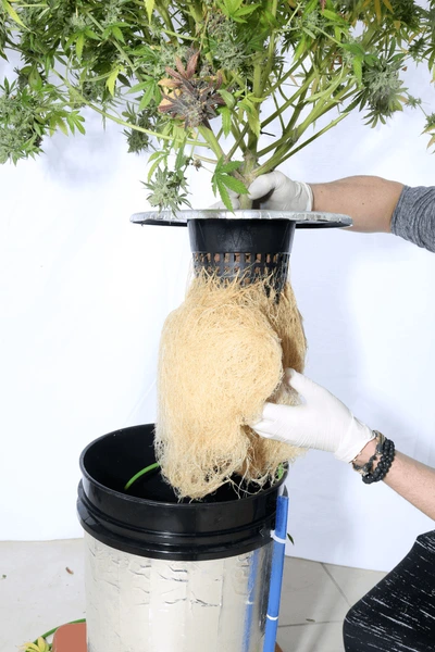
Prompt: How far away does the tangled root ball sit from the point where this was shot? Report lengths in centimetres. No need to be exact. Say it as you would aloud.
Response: One hundred thirty-four centimetres.

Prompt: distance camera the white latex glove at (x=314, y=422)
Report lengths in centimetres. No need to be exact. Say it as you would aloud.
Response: One hundred forty-four centimetres.

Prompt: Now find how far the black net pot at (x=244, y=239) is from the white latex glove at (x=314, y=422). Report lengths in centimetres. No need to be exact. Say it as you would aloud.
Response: Twenty-nine centimetres.

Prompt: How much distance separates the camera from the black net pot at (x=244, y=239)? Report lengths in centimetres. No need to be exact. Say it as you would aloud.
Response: One hundred thirty-six centimetres.

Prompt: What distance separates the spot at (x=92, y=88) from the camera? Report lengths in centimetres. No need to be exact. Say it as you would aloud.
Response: One hundred thirty-seven centimetres.

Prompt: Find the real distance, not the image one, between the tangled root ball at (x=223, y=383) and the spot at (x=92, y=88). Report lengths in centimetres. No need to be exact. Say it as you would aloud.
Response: Forty-four centimetres.

